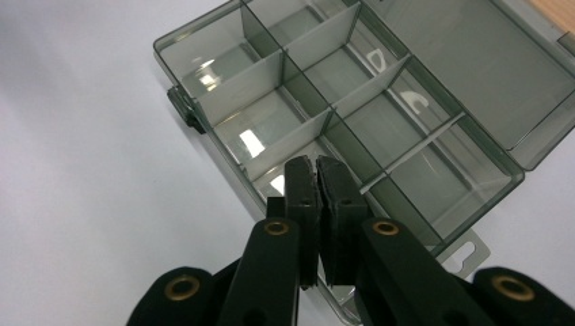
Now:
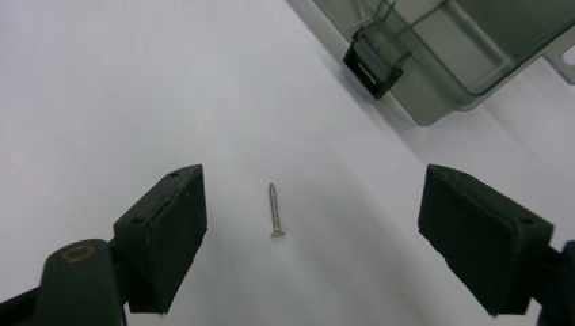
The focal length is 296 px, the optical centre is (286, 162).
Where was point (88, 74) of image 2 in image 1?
[69, 258]
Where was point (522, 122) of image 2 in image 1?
hidden
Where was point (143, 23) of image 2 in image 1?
[116, 211]
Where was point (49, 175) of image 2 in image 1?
out of view
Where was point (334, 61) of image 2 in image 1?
hidden
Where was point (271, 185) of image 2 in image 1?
out of view
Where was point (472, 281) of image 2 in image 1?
on the gripper
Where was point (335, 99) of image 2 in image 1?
hidden
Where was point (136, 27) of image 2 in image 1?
[111, 215]
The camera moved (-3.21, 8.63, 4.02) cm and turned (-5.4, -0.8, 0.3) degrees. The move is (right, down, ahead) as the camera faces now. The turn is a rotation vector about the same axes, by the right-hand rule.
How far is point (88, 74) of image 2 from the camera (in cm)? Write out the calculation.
Match in image 1: (69, 258)
Lens distortion: small
With the camera's turn undone = (69, 258) rotated by (5.4, 0.8, -0.3) degrees = (81, 228)
Shift in y = 228 - 74 = 154 px
Pixels from centre = 228 - 162 = 66 px
Depth = (focal length * move down - pixels from centre * move ahead) / shift = (296 * 8.63 - 66 * 4.02) / 154 = (2554.48 - 265.32) / 154 = 2289.16 / 154 = 14.9 cm
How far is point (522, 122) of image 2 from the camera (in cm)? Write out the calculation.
Match in image 1: hidden, so can't triangulate
Depth ≈ 14.8 cm
